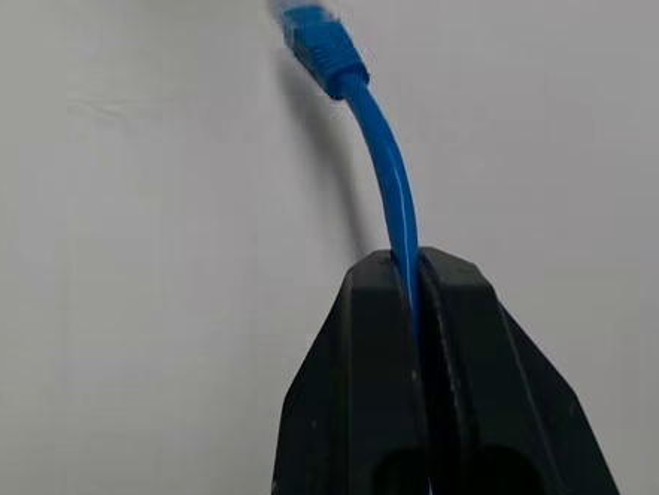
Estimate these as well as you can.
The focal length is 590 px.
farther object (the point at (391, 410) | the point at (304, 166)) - the point at (304, 166)
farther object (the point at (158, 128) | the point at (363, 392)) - the point at (158, 128)
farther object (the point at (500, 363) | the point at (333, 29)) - the point at (333, 29)
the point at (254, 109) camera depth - 6 inches
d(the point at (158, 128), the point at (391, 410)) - 4 inches
